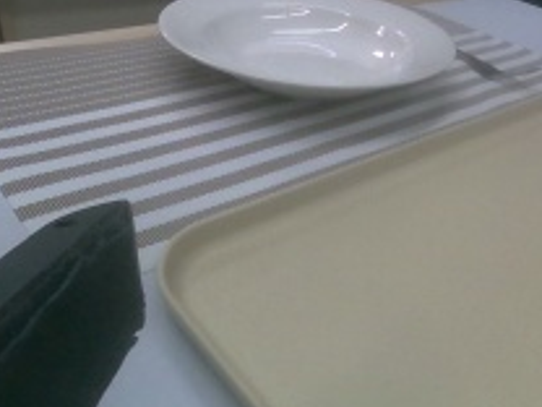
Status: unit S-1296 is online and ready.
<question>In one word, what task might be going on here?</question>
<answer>Tableware-handling</answer>
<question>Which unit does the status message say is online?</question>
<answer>S-1296</answer>
<question>distance from camera to the tray seen at column 527, row 293? I need it in cm. Roughly is fine.</question>
<answer>It's roughly 24 centimetres from the lens.</answer>
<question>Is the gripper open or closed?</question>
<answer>Can't tell; only one finger is visible</answer>
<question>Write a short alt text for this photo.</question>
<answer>A white dish on a striped placemat, with a beige tray in front and a dark gripper finger at the left.</answer>
